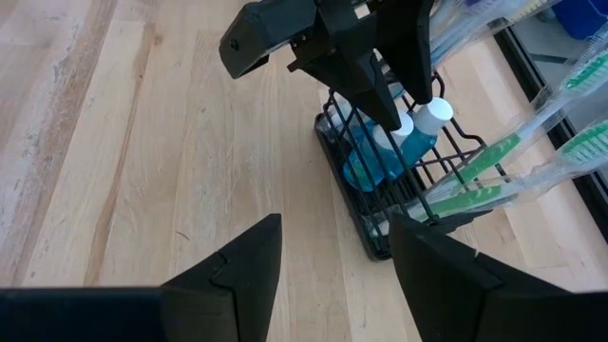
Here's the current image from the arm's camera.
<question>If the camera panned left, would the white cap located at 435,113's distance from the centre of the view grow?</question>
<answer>Yes.</answer>
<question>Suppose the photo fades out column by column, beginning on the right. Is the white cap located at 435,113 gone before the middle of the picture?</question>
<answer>Yes.</answer>
